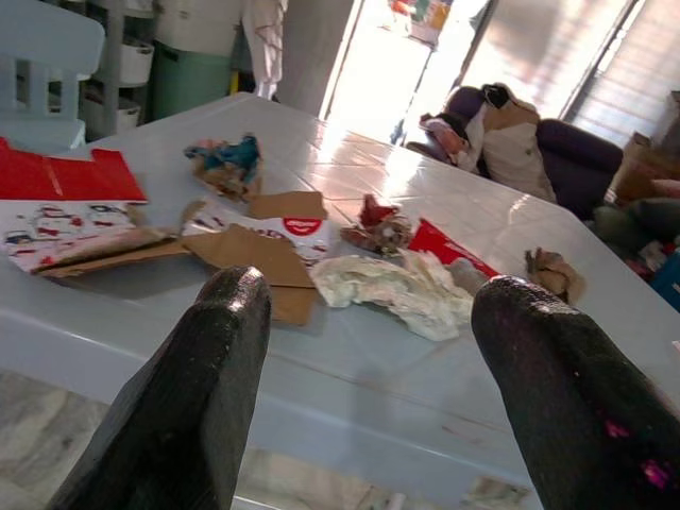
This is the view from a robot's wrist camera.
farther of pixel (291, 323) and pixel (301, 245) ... pixel (301, 245)
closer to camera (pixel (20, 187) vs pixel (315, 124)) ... pixel (20, 187)
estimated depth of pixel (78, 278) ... 266 mm
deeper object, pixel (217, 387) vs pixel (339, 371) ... pixel (339, 371)
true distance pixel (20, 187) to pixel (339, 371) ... 254 mm
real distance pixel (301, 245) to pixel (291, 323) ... 110 mm
